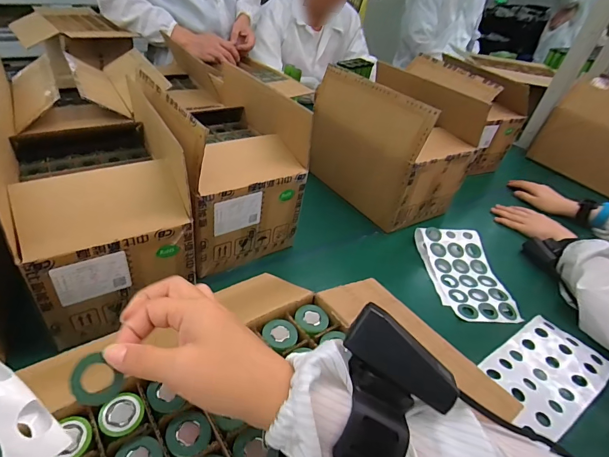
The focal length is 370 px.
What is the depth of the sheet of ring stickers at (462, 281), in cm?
64.6
